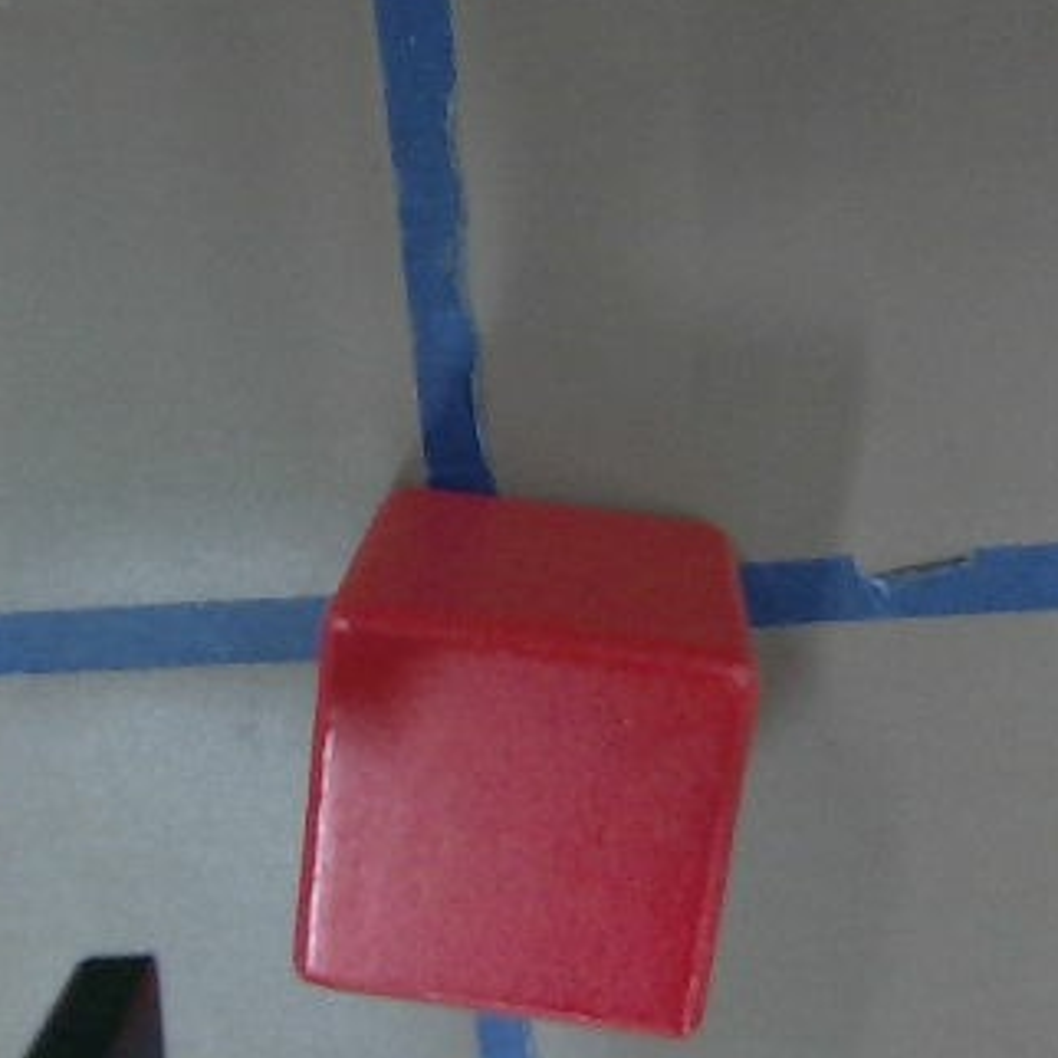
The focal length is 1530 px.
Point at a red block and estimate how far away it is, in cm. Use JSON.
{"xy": [537, 668], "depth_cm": 17.3}
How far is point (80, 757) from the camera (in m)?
0.235
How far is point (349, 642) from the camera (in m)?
0.174
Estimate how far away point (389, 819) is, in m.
0.179
